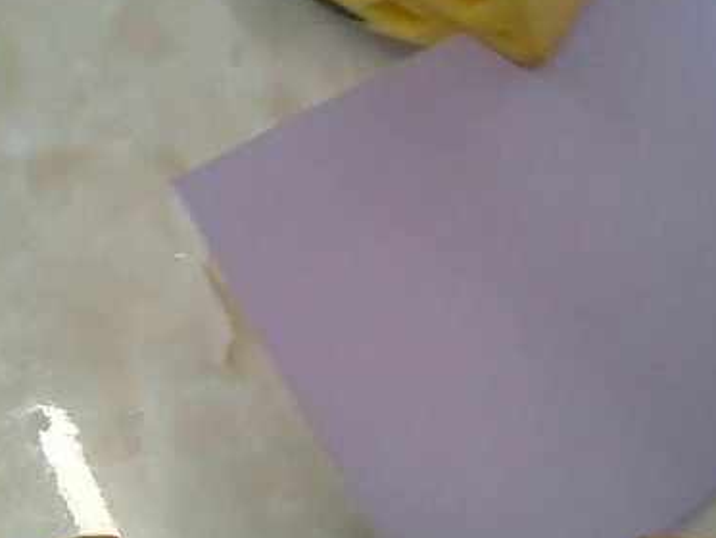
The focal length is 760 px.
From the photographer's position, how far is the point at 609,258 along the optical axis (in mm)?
159

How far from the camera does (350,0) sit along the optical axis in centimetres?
15.1

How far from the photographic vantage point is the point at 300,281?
165 millimetres

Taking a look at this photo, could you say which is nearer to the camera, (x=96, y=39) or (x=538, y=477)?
(x=538, y=477)

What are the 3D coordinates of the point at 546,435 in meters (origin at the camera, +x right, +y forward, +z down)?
(0.037, 0.145, 0.032)

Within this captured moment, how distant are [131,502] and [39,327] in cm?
4.6

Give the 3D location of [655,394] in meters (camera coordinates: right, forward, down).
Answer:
(0.058, 0.146, 0.025)

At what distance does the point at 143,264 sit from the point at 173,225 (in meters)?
0.011

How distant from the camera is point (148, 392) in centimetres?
15.8

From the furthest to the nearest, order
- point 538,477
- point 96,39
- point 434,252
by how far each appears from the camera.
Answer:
point 96,39 > point 434,252 > point 538,477

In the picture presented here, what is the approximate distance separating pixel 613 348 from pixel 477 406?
0.030 metres

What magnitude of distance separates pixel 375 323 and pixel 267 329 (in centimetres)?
2.3

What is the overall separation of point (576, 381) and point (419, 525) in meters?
0.042

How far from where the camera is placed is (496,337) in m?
0.155

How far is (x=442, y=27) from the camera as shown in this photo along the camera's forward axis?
0.493 feet

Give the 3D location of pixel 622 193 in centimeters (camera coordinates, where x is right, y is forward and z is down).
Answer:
(5.8, 16.5, -1.7)

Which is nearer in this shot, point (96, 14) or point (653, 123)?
point (653, 123)

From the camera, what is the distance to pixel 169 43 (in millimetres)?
197

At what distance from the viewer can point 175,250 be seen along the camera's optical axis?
17.1cm

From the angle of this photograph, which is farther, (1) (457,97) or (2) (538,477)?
(1) (457,97)

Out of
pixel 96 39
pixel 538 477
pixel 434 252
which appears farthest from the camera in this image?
pixel 96 39

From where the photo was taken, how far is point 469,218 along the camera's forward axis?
0.546ft

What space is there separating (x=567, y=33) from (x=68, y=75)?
12.6cm
